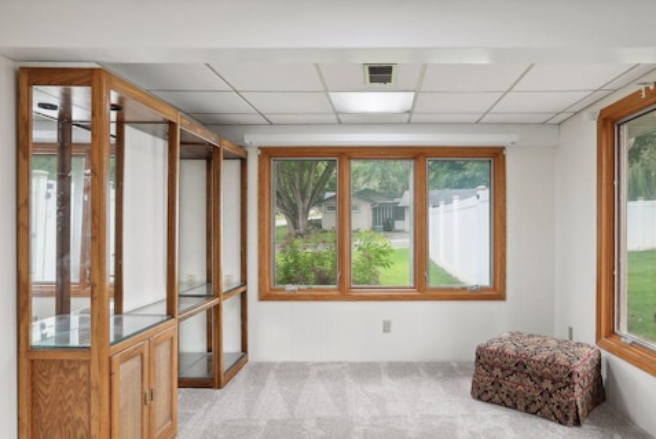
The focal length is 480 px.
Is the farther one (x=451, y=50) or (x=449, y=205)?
(x=449, y=205)

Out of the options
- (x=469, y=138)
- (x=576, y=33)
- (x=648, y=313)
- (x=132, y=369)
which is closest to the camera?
(x=576, y=33)

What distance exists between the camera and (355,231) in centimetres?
509

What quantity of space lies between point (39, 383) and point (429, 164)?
150 inches

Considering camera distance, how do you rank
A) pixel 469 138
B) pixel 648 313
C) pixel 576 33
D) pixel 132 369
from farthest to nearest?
pixel 469 138 → pixel 648 313 → pixel 132 369 → pixel 576 33

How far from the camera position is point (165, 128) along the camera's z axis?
338cm

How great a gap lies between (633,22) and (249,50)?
1730 millimetres

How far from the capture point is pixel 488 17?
2.10 m

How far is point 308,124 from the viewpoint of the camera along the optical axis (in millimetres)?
4730

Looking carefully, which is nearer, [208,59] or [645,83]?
[208,59]

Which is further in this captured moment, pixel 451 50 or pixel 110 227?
pixel 110 227

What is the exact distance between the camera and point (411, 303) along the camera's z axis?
4919mm

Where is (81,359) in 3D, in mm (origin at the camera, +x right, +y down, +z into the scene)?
(-1212, 698, 2489)

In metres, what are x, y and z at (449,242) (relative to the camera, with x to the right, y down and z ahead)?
(1.29, 0.25, 5.00)

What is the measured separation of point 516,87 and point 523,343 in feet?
6.66

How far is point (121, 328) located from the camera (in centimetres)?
289

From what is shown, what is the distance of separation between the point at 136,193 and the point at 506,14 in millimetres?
2666

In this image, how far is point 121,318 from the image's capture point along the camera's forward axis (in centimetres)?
310

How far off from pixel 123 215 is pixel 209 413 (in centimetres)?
163

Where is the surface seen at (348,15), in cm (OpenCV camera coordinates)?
(10, -91, 215)

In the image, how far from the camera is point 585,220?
13.4 feet

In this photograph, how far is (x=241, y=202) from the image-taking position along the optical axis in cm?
499

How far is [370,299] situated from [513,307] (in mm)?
1491
